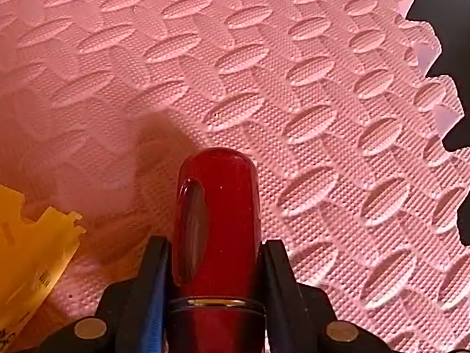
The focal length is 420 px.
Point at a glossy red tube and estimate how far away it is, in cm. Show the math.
Location: (218, 210)
Edge pixels: (170, 273), (258, 273)
Size in pixels = 258 - 170 = 88 px
Real size ≈ 2.3 cm
Distance = focal length · real size / size in pixels = 420 · 2.3 / 88 = 11.0 cm
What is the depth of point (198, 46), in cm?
18.4
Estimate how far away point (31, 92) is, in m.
0.160
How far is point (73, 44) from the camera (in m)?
0.178
